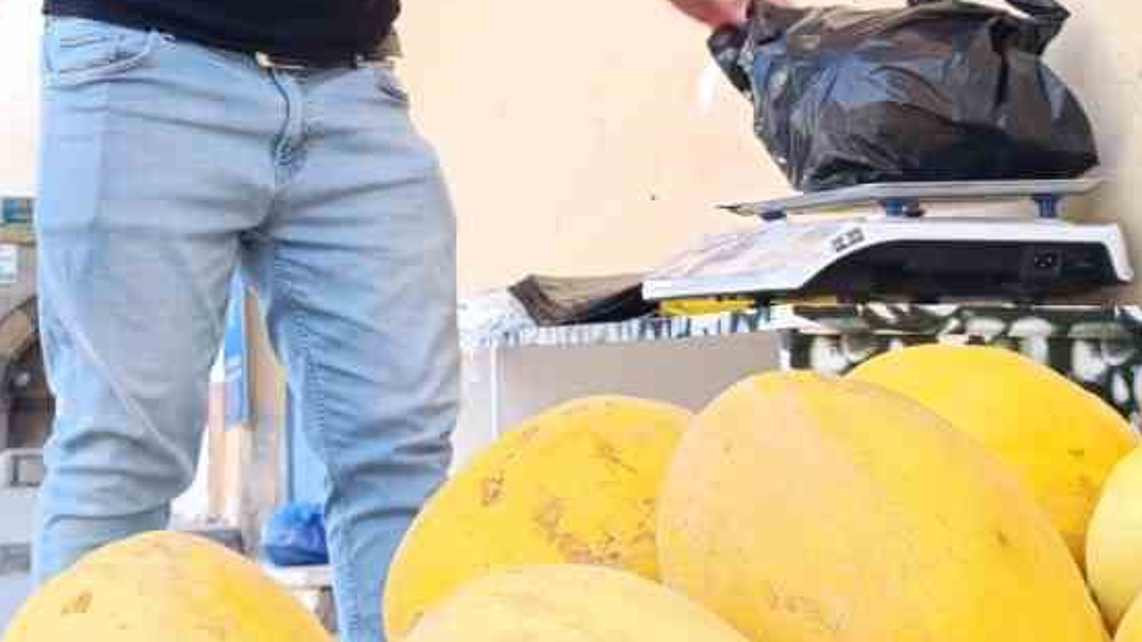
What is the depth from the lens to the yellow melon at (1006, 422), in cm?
198.6
